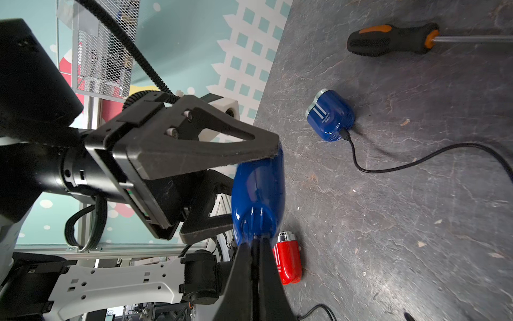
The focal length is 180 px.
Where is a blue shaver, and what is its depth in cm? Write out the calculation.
Location: (257, 194)
Edge pixels: (231, 196), (285, 194)
Size in the image = √((285 − 231)² + (196 − 194)²) = 54 px
Real size ≈ 3.3 cm
Distance from the camera = focal length × real size ÷ size in the image = 180 × 3.3 ÷ 54 = 11.0 cm
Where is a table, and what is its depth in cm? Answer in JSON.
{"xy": [416, 222], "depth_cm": 17.0}
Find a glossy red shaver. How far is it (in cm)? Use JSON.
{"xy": [287, 260], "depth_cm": 27.8}
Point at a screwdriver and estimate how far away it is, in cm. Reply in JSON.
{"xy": [394, 38], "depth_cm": 19.4}
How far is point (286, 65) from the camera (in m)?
0.443
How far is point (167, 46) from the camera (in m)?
0.482
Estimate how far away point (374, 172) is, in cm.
18.9
